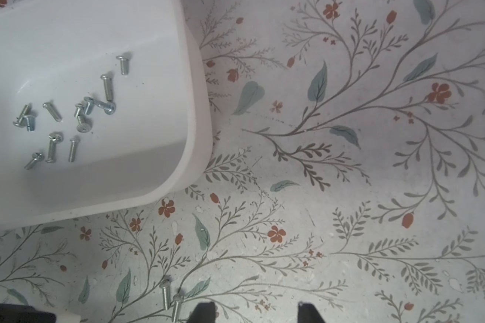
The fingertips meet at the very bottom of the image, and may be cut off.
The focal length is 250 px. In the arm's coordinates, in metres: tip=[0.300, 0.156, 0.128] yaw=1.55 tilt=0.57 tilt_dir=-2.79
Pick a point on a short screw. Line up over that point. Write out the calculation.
Short screw: pixel (105, 77)
Where the gripper would land: (287, 251)
Error right in the image ≈ -0.175 m
Error up in the image ≈ 0.149 m
Image right, in the arm's axes = (cos(yaw), sin(yaw)) = (cos(1.55), sin(1.55)) = (0.021, 1.000)
Image up, in the arm's axes = (-sin(yaw), cos(yaw)) = (-1.000, 0.021)
Move = error right * image right + error up * image up = -0.175 * (0.021, 1.000) + 0.149 * (-1.000, 0.021) = (-0.153, -0.172) m
New position = tip + move = (0.300, 0.156) + (-0.153, -0.172) = (0.147, -0.016) m
Length of the move = sqrt((-0.153)^2 + (-0.172)^2) = 0.230 m
Already lined up (within 0.02 m)? 0.230 >= 0.02, so no
